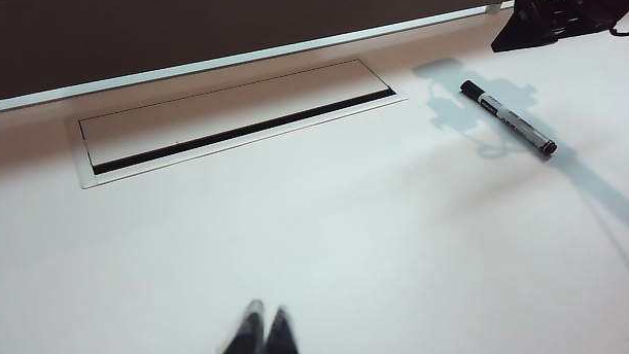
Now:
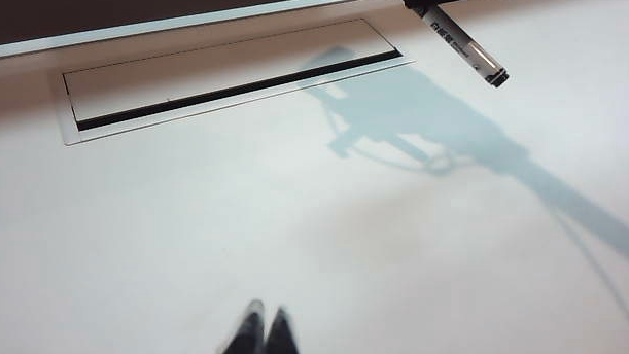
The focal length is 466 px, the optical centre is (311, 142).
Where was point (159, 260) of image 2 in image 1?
[172, 296]
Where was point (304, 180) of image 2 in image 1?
[306, 216]
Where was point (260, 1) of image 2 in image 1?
[261, 46]
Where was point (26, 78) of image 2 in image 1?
[44, 126]
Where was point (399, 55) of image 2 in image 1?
[393, 93]
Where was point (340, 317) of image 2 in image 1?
[342, 346]
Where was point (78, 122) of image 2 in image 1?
[94, 167]
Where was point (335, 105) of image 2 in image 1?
[333, 143]
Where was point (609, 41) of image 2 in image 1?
[593, 74]
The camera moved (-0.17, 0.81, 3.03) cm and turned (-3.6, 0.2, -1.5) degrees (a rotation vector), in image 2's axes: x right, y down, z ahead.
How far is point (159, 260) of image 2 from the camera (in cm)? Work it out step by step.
Match in image 1: (172, 296)
Lens distortion: small
With the camera's turn undone = (172, 296) rotated by (3.6, -0.2, 1.5) degrees = (169, 261)
Shift in x = 169 - 159 = 10 px
Pixels from centre = 169 - 311 = -142 px
Depth = (focal length × move right - pixels from centre × move ahead) / shift = (466 × (-0.17) - (-142) × 3.03) / 10 = (-79.22 - (-430.26)) / 10 = 351.04 / 10 = 35.1 cm
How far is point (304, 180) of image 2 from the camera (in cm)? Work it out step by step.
Match in image 1: (306, 216)
Lens distortion: small
With the camera's turn undone = (306, 216) rotated by (3.6, -0.2, 1.5) degrees = (303, 186)
Shift in y = 186 - 180 = 6 px, too small to triangulate
Depth ≈ 41.6 cm
